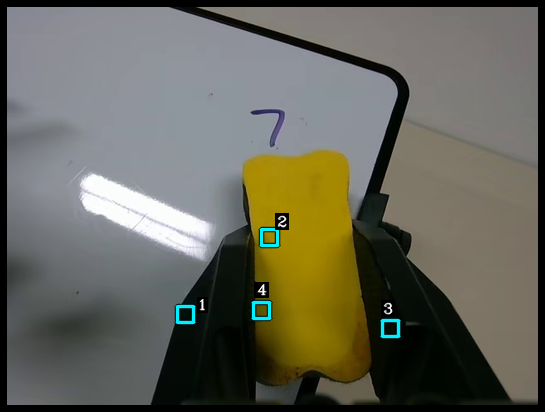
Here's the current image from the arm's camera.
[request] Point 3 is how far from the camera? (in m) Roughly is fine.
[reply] 0.07
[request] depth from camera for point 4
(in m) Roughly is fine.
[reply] 0.09
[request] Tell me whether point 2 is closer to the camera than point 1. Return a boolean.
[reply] false
